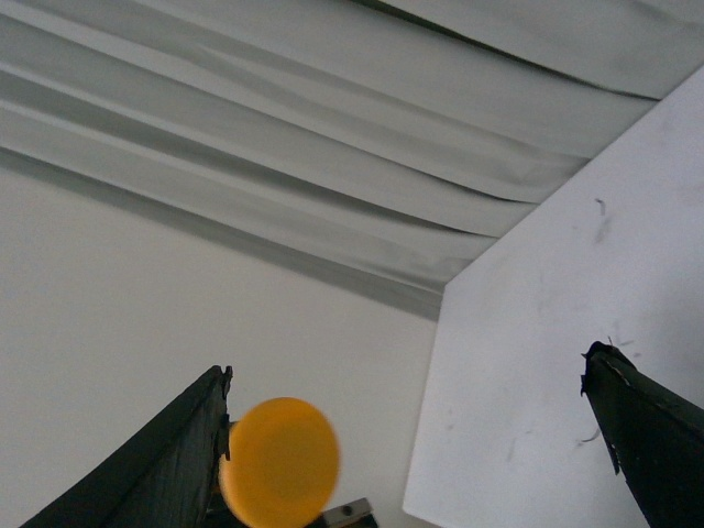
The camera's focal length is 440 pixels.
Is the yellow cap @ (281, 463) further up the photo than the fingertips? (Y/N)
N
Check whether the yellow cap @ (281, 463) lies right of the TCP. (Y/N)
N
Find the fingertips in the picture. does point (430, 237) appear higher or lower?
higher
